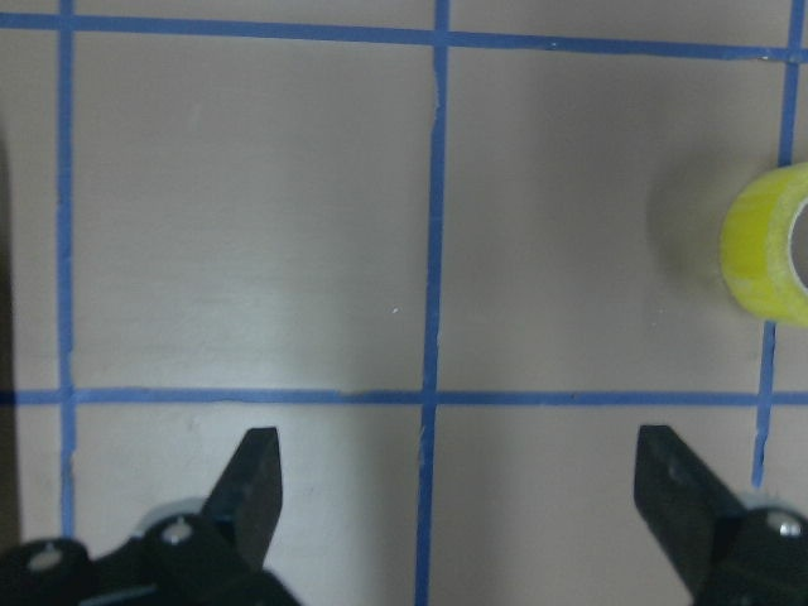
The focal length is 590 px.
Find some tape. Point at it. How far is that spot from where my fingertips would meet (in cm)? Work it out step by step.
Where the fingertips would meet: pixel (456, 444), depth: about 15.9 cm
Tape: pixel (764, 251), depth: about 36.2 cm
Ahead = object depth - fingertip depth = 36.2 - 15.9 = 20.3 cm
Right of the fingertips: about 20.4 cm
Down from the fingertips: about -6.9 cm
Straight-line distance = sqrt(ahead^2 + right^2 + down^2) = sqrt(20.3^2 + 20.4^2 + (-6.9)^2) = 29.6 cm
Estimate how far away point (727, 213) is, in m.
0.403
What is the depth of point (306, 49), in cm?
38.1
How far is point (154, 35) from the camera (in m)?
0.374
